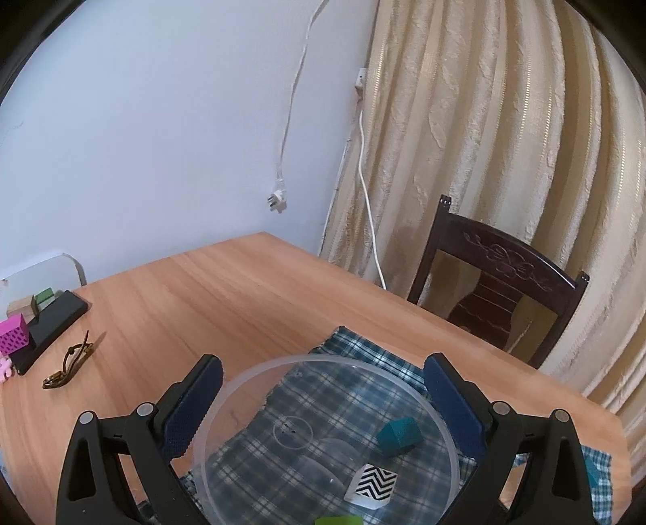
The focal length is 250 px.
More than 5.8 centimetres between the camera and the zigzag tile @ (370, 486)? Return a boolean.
true
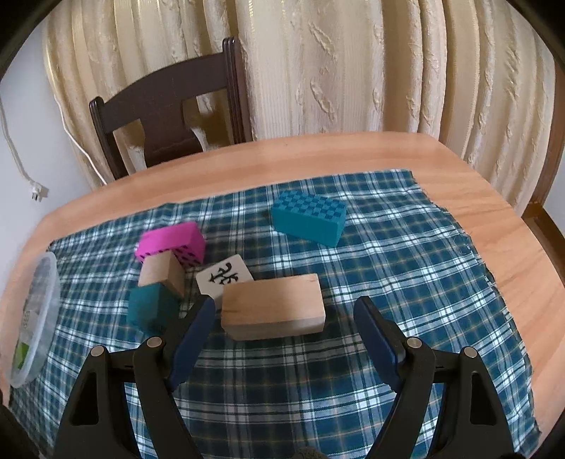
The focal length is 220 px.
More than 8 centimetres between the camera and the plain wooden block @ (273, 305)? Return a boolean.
true
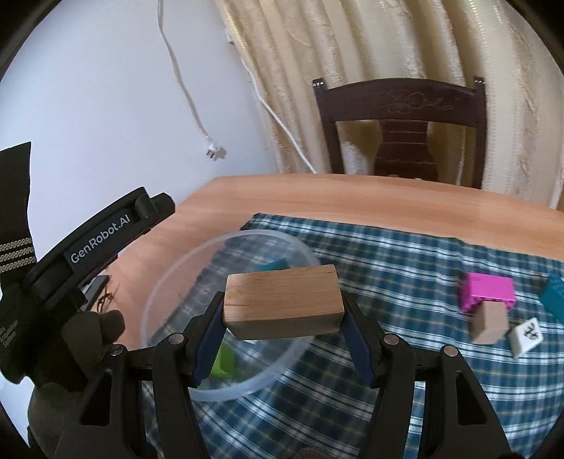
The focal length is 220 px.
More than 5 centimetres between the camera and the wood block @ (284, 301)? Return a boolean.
true
